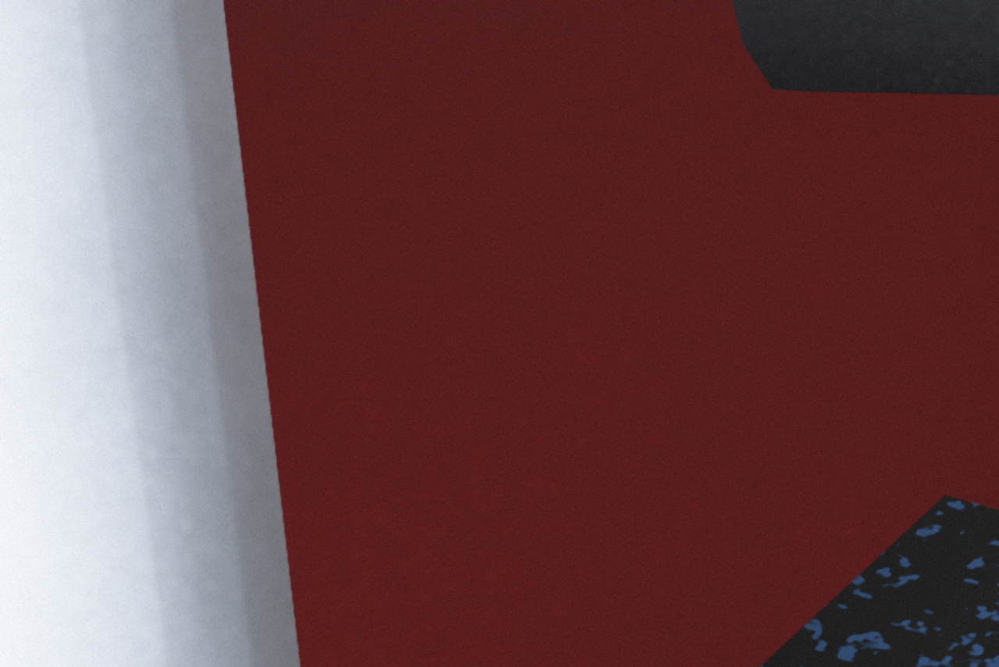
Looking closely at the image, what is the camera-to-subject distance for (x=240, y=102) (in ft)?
11.04

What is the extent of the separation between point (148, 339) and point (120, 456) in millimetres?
20

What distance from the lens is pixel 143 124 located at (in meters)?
0.37

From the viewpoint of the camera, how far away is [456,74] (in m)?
3.32

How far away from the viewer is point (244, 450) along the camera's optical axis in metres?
0.40

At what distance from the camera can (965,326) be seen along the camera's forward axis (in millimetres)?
2405

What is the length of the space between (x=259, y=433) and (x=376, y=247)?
7.992ft

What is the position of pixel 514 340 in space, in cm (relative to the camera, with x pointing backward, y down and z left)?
(-255.1, 0.8, -1.7)

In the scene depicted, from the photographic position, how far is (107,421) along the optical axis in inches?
14.82

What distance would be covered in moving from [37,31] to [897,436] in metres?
1.94

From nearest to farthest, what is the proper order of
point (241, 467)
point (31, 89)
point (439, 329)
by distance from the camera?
point (31, 89), point (241, 467), point (439, 329)

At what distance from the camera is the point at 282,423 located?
247.5cm

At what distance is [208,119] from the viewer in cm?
38.4

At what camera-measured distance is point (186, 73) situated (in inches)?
14.79

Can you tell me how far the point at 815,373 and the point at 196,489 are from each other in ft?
6.62

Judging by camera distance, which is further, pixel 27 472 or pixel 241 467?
pixel 241 467

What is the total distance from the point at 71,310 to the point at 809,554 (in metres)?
1.76

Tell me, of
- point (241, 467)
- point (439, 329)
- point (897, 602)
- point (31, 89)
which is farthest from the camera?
point (439, 329)

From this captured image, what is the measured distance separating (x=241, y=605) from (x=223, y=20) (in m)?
0.10

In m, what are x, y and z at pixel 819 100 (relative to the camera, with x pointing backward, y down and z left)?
(-3.002, -0.309, -0.425)

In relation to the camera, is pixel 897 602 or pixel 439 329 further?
pixel 439 329

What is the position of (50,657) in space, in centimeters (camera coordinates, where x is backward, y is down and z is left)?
(-38.4, 5.5, 7.6)
